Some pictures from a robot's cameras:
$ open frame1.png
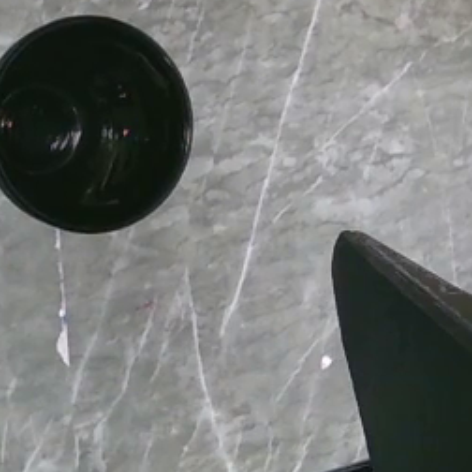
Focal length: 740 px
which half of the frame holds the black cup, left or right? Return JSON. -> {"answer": "left"}
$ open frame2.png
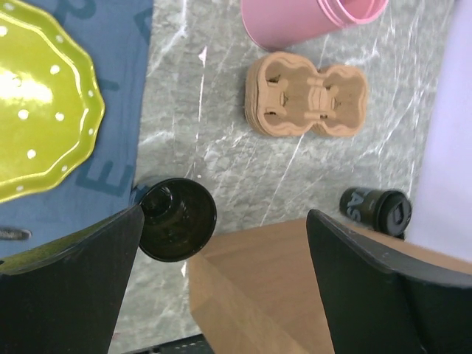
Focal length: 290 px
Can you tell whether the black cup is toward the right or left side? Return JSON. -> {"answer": "right"}
